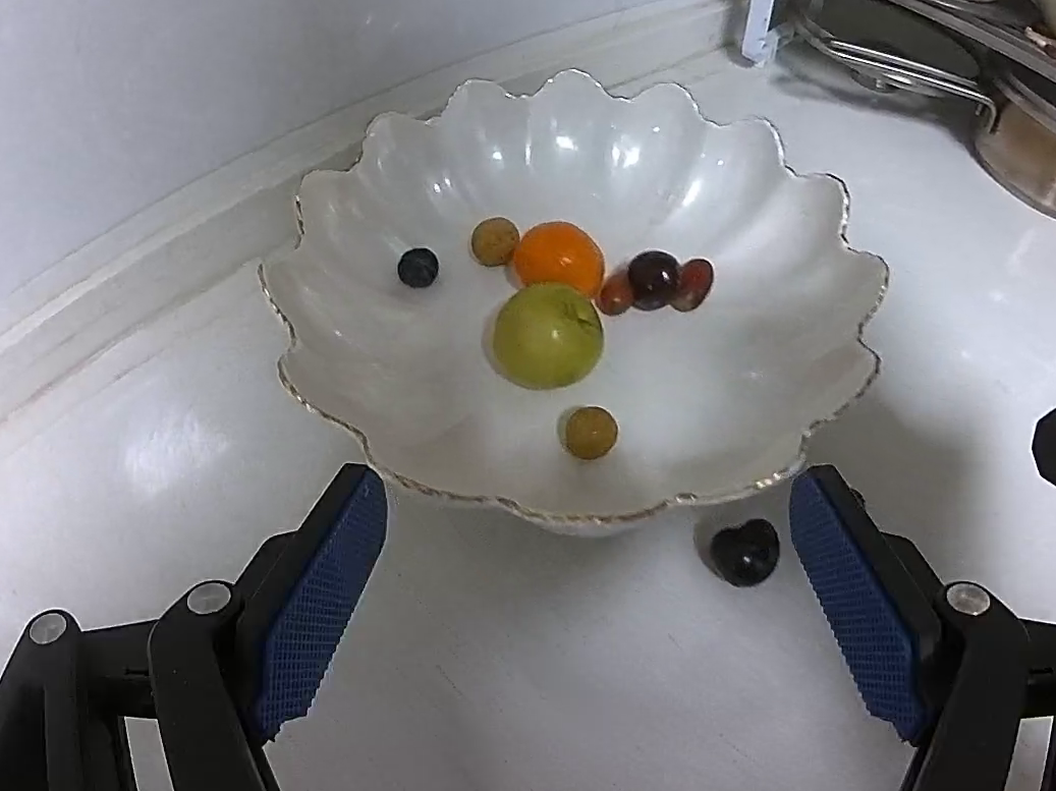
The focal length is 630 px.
- Can you tell me if the green apple is narrow enough for a gripper that opens to 2.3 centimetres?
- No
- To end up at the small tan round fruit at (592, 431), should the small dark blue berry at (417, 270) be nudged left or right?
- Right
- The green apple at (546, 334) needs to end up where the small tan round fruit at (592, 431) is; how far left/right, up/down and forward/back should it go by the camera's axes?
- 1.9 centimetres to the right, 4.0 centimetres down, 0.7 centimetres back
- Which way does the small dark blue berry have to go in the picture to reach the small tan round fruit at (592, 431)? Up or down?
- Down
